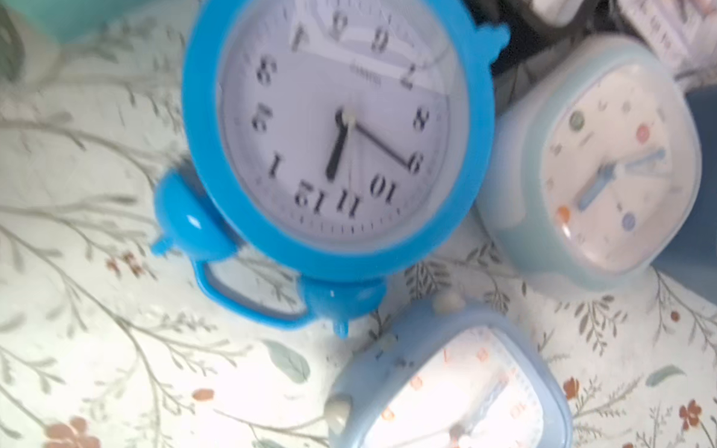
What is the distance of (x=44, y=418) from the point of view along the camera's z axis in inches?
5.88

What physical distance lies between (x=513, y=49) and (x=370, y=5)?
0.06m

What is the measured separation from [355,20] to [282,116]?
4.1 cm

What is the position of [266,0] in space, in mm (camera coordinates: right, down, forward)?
(-29, -66, 135)

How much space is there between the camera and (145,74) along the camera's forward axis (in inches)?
6.12

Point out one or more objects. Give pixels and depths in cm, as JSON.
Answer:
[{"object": "light blue square clock", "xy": [453, 436], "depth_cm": 17.2}]

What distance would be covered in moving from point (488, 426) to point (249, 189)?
0.14 m

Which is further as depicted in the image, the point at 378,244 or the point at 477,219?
the point at 477,219

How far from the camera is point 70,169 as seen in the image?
5.87 inches

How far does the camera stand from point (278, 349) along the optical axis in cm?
17.2

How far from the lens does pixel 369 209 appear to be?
0.15 m

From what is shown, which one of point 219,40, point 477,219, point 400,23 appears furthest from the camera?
point 477,219

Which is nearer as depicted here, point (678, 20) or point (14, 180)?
point (14, 180)

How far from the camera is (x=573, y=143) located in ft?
0.57

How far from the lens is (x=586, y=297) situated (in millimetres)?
181

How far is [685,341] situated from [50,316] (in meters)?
0.33

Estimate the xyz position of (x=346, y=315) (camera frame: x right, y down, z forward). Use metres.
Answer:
(-0.005, 0.035, 0.162)

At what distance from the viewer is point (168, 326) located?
160 millimetres
